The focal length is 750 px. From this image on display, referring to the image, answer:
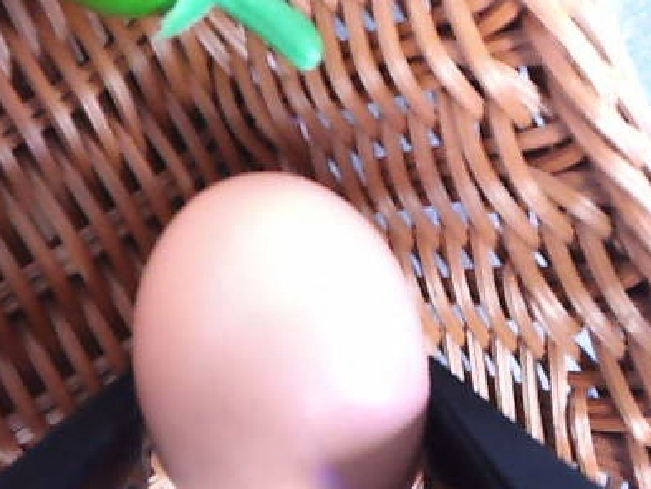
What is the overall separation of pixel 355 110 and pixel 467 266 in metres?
0.033

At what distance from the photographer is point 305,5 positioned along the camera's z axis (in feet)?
0.374

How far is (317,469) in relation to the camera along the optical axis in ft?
0.298

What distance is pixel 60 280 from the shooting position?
126 millimetres

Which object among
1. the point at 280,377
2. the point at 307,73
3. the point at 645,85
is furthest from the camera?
the point at 645,85

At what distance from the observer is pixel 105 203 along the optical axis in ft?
0.423

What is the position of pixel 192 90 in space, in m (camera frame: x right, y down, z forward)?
(-0.024, -0.027, 0.132)

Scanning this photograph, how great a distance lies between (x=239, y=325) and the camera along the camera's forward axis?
9.1 centimetres

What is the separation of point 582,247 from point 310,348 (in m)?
0.048

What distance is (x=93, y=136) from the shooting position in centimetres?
12.6

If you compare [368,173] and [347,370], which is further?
[368,173]

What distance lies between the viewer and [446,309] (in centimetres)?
13.6

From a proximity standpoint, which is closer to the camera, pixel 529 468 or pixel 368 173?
pixel 529 468

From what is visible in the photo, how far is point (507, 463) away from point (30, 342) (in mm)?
79

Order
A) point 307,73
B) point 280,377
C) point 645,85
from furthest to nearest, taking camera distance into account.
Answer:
point 645,85 > point 307,73 > point 280,377

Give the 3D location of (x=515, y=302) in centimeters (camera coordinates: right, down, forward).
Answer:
(3.1, 0.9, 12.5)

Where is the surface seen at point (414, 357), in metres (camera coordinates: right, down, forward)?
(0.012, 0.015, 0.103)

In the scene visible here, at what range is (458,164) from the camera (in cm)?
11.6

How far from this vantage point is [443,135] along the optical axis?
0.116 meters

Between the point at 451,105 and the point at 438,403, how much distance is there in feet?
0.145

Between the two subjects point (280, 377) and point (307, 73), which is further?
point (307, 73)

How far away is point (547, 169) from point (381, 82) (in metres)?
0.028

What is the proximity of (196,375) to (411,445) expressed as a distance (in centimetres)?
3.1
